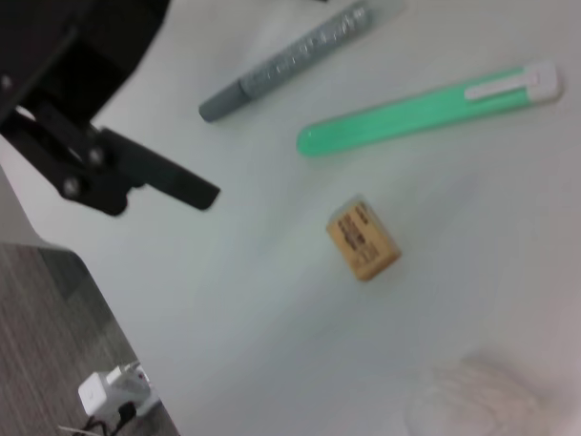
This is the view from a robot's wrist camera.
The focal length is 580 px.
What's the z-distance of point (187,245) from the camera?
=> 34.0 centimetres
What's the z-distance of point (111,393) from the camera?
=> 129.9 centimetres
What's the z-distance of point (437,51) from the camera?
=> 27.4 centimetres
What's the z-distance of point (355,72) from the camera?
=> 29.8 centimetres
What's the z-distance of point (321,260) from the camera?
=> 28.8 centimetres
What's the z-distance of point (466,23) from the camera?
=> 26.9 centimetres
